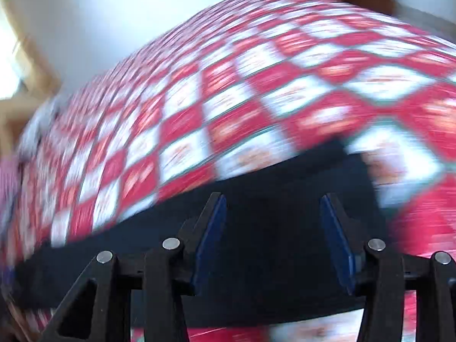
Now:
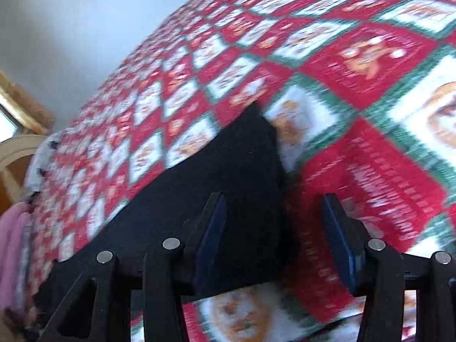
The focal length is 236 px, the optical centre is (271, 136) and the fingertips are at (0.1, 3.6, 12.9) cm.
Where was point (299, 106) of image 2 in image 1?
[394, 148]
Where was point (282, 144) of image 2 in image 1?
[374, 179]
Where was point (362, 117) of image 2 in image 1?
[453, 170]
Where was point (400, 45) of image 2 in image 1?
out of view
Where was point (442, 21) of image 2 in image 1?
out of view
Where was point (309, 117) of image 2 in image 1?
[406, 161]
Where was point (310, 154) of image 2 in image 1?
[409, 195]
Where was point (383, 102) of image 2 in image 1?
out of view
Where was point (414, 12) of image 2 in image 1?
out of view
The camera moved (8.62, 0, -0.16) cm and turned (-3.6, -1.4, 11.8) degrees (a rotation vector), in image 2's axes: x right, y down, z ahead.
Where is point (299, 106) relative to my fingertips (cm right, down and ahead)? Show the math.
Same point in image 1: (394, 148)
Lens distortion: too large to triangulate
Depth by eye ≈ 18.5 cm
Right of the camera = (x - centre x) × depth / focal length = (299 - 271) × 18.5 / 236 = 2.2 cm
Down from the camera = (y - centre y) × depth / focal length = (106 - 136) × 18.5 / 236 = -2.4 cm
From the fingertips = (right, down, depth) - fingertips = (2.2, -2.4, 18.5) - (0.1, 3.6, 12.9) = (2.1, -6.0, 5.6) cm
Is that point where the fingertips would close? no
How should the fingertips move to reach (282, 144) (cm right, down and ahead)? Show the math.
Same point in image 1: (374, 179)
Lens distortion: too large to triangulate
Depth by eye ≈ 17.6 cm
Right of the camera = (x - centre x) × depth / focal length = (282 - 271) × 17.6 / 236 = 0.8 cm
Down from the camera = (y - centre y) × depth / focal length = (144 - 136) × 17.6 / 236 = 0.6 cm
From the fingertips = (right, down, depth) - fingertips = (0.8, 0.6, 17.6) - (0.1, 3.6, 12.9) = (0.7, -3.0, 4.7) cm
Is that point where the fingertips would close? no
